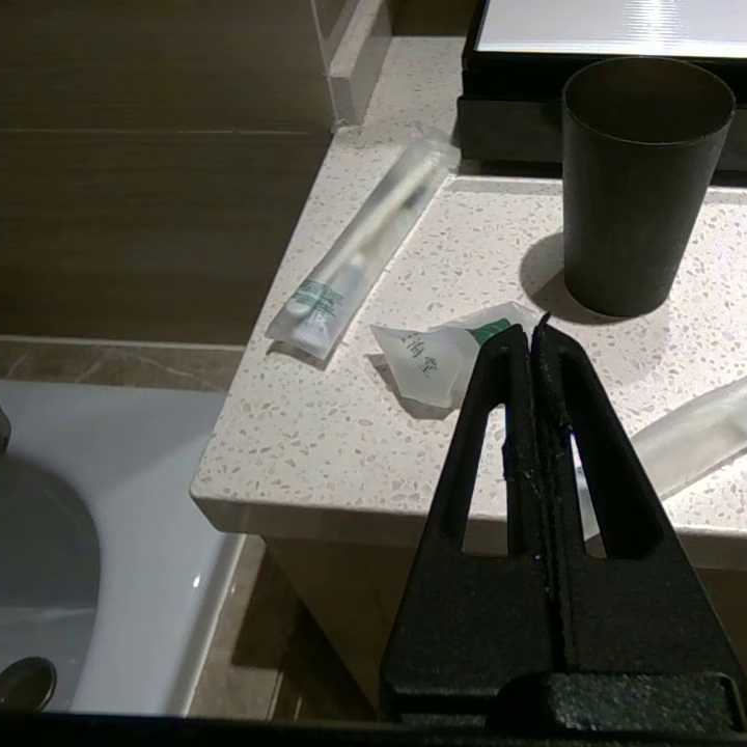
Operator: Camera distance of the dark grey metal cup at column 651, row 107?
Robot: 33.0 cm.
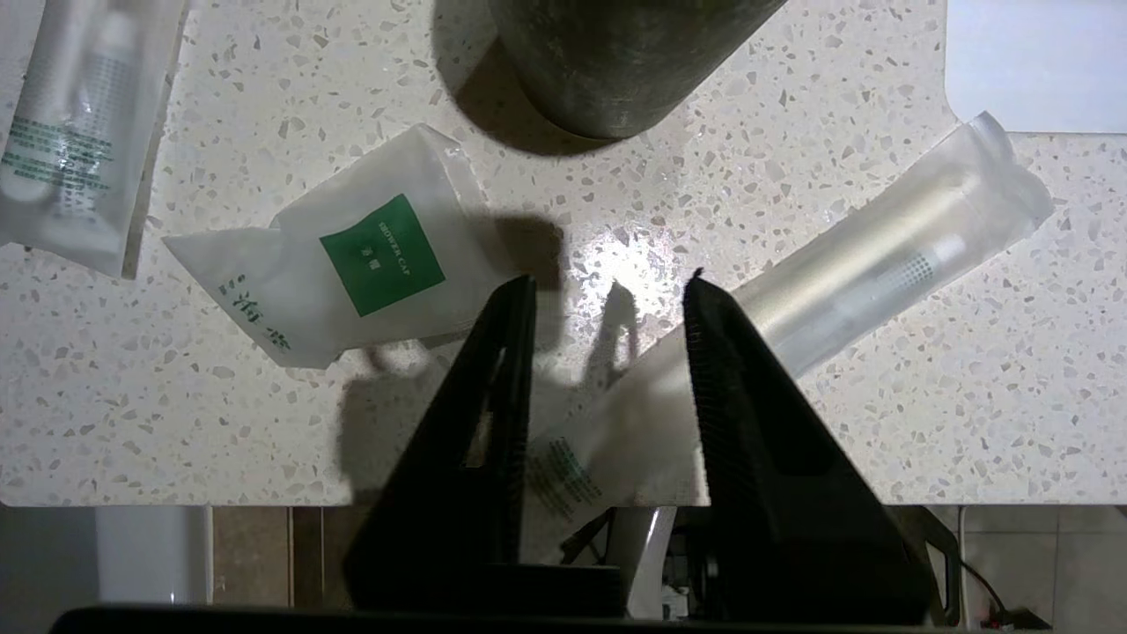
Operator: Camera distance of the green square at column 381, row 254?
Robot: 16.1 cm.
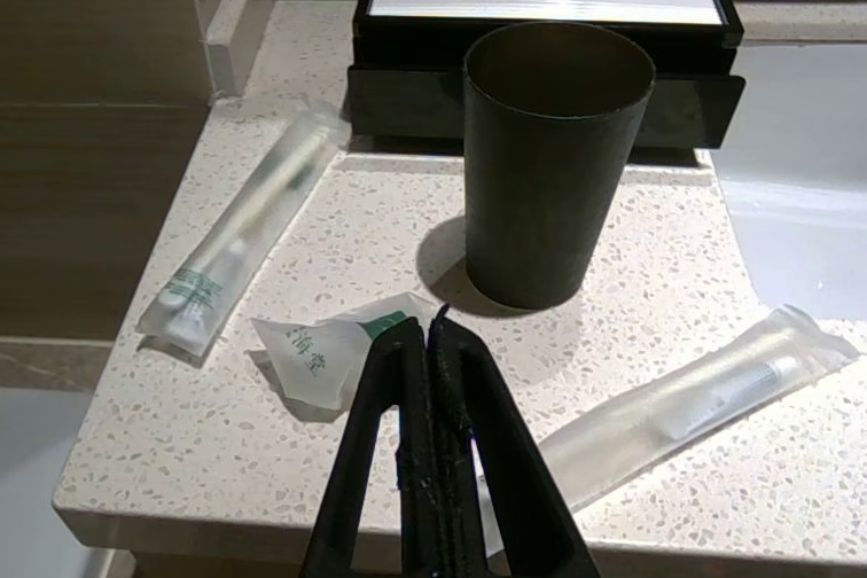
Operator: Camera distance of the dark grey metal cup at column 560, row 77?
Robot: 33.0 cm.
